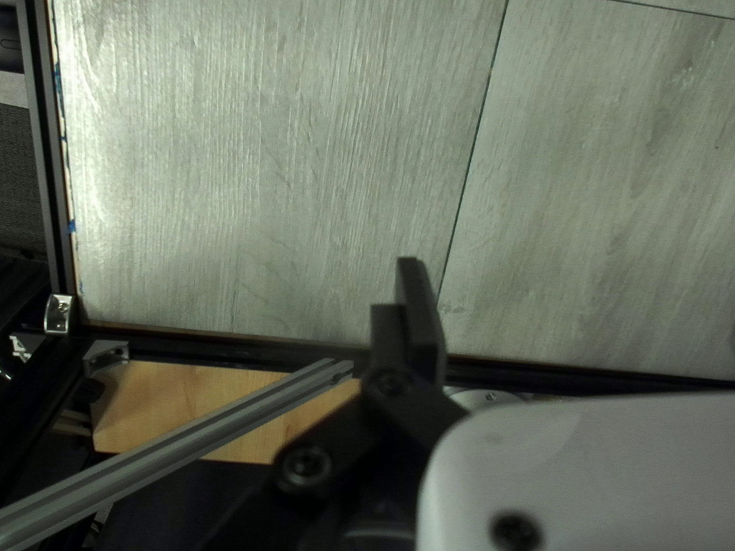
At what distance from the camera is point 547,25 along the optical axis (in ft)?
1.266

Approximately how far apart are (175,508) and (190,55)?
0.697 meters

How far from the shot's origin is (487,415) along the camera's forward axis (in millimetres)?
83

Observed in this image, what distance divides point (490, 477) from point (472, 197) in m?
0.386

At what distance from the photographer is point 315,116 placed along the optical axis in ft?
1.338

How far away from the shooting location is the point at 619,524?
68 mm

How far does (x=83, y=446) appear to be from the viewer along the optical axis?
21.49 inches

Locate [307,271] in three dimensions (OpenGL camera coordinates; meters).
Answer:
(-0.051, 0.004, -0.466)

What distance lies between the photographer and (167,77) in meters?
0.391

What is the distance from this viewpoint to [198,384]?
517 mm

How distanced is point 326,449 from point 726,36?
44.4 centimetres

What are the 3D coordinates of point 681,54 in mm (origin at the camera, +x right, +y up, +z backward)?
(226, 160, -399)

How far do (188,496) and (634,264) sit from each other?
0.723 meters

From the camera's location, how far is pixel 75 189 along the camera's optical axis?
42.5 centimetres

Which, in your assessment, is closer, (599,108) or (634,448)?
(634,448)

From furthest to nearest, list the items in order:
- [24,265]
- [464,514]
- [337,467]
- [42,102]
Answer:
[24,265] > [42,102] > [337,467] > [464,514]

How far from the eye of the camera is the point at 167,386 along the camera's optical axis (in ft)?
1.698

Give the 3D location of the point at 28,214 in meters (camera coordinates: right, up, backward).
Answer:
(-0.861, 0.155, -1.380)

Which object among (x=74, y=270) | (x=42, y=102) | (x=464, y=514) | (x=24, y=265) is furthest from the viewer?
(x=24, y=265)

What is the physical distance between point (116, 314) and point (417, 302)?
1.386 ft

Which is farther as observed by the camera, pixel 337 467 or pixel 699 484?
pixel 337 467

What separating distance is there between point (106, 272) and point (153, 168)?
0.104 metres

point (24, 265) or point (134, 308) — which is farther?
point (24, 265)
